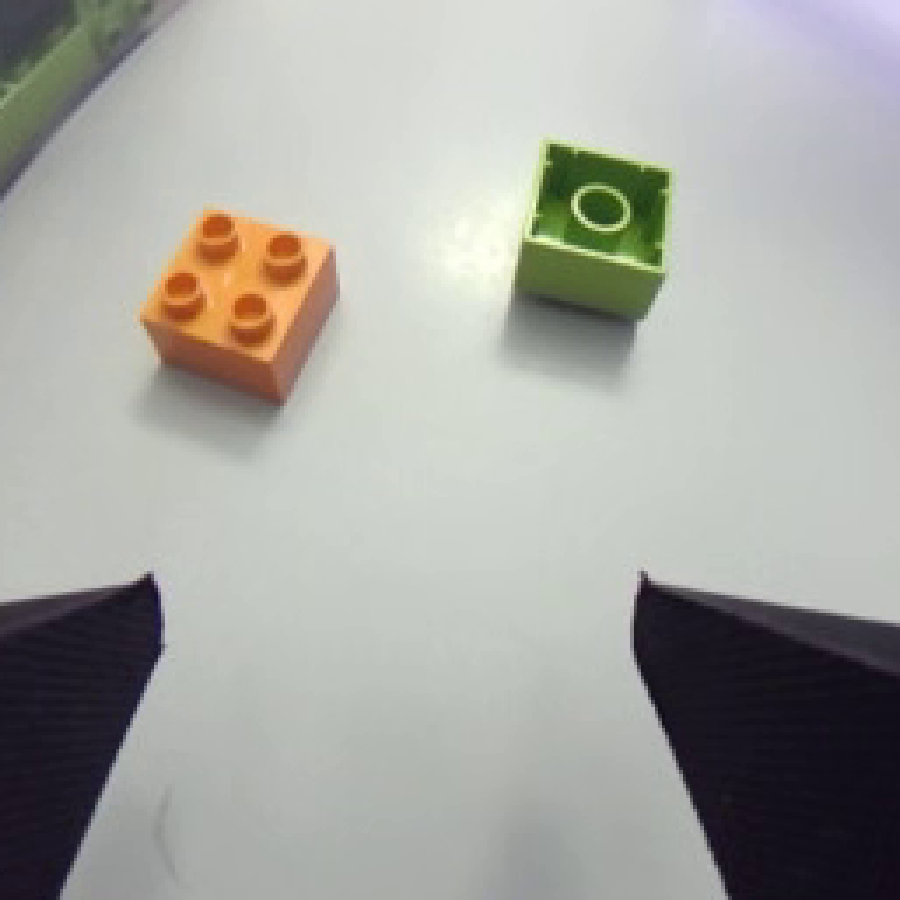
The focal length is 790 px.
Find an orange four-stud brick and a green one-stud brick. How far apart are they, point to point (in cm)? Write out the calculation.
Orange four-stud brick: pixel (239, 295), depth ≈ 15.8 cm
Green one-stud brick: pixel (597, 225), depth ≈ 18.0 cm
Offset across the image ≈ 8.1 cm
Depth offset = 18.0 − 15.8 = 2.2 cm
Straight-line distance = √(offset across the image² + depth offset²) = √(8.1² + 2.2²) = 8.4 cm
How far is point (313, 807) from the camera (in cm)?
13.5
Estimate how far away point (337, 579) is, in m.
0.15
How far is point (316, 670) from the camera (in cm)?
14.7
